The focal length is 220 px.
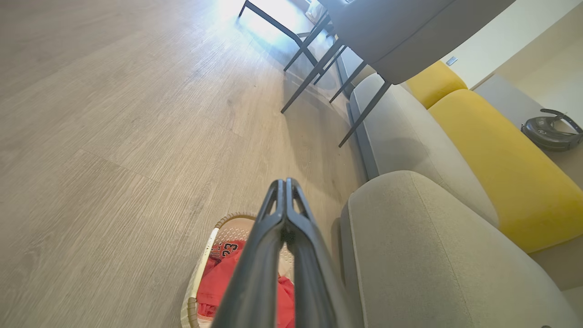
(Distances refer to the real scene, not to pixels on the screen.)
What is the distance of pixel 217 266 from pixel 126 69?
687 mm

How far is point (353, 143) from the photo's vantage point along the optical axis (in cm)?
137.3

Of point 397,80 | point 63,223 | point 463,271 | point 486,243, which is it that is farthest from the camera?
point 397,80

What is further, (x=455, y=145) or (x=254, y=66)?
(x=455, y=145)

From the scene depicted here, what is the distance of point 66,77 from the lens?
1.873 ft

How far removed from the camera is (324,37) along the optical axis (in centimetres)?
254.2

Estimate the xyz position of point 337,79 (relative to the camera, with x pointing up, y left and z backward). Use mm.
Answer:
(718, -433, -2043)

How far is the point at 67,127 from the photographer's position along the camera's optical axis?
49.9cm

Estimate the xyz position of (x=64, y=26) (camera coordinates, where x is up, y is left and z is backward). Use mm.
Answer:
(415, 716, -661)

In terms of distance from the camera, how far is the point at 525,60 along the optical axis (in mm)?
1849

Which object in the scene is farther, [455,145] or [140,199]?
[455,145]

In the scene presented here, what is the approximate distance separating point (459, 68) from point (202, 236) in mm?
2829

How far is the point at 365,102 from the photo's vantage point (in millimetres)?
1486

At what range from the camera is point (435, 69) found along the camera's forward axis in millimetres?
1934

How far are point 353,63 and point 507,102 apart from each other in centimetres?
126.0

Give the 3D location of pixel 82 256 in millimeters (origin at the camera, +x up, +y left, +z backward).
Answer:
(-177, 368, -377)

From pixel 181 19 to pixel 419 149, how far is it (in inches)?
51.20

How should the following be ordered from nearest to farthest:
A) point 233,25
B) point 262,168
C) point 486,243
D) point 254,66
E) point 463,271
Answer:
point 463,271 → point 486,243 → point 262,168 → point 254,66 → point 233,25

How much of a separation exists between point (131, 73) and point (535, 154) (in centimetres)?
199.1

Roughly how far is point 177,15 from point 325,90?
3.416ft

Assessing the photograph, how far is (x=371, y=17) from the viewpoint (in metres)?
0.824

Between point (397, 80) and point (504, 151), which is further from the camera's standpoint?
point (504, 151)

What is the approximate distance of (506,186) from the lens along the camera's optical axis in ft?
3.822
